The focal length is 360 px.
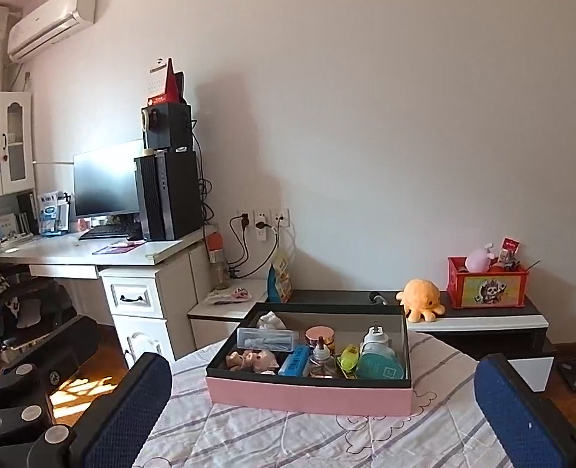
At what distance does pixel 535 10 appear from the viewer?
3.778 feet

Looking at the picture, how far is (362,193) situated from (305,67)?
61.6cm

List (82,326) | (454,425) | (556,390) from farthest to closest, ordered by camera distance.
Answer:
(556,390)
(454,425)
(82,326)

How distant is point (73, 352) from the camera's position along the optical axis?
0.12 meters

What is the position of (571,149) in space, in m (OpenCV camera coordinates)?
(1.268, -0.408, 1.243)

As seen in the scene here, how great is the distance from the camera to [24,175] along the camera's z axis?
1.98 meters

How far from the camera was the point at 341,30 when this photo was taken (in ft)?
4.66

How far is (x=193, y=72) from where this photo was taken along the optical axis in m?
1.62

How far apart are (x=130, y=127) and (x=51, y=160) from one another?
73.5cm

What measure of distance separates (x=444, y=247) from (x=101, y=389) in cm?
180.0

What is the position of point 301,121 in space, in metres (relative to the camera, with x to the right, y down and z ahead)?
(0.055, -0.495, 1.546)

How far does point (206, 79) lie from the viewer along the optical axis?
1615mm

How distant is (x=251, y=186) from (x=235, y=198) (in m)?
0.10

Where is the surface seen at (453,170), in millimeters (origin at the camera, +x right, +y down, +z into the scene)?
(697, -279, 1419)

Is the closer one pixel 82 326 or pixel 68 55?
pixel 82 326

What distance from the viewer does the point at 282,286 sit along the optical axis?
156.2 cm

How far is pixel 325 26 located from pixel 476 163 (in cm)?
90.2

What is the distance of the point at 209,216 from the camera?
1741 millimetres

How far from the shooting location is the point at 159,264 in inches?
51.72

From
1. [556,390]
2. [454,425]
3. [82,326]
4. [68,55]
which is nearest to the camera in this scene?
[82,326]

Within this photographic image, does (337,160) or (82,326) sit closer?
(82,326)

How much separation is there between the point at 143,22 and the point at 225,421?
1996 millimetres

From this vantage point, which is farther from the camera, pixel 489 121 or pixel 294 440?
pixel 489 121
